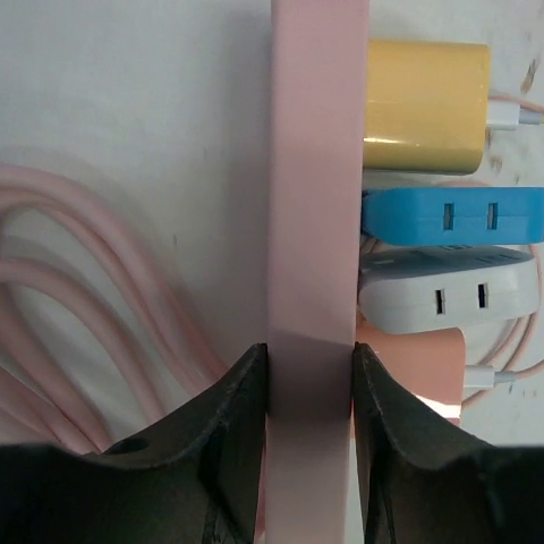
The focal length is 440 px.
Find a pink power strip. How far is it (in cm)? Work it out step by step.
Position in the image: (313, 170)
Endpoints: (267, 271), (356, 272)
Size in the image = sqrt((356 - 267)^2 + (272 - 271)^2) = 89 px
Real size: about 2.5 cm
Distance = focal length * real size / size in the image = 440 * 2.5 / 89 = 12.4 cm
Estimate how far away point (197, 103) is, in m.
0.153
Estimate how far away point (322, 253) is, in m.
0.125
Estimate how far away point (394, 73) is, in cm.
13.3
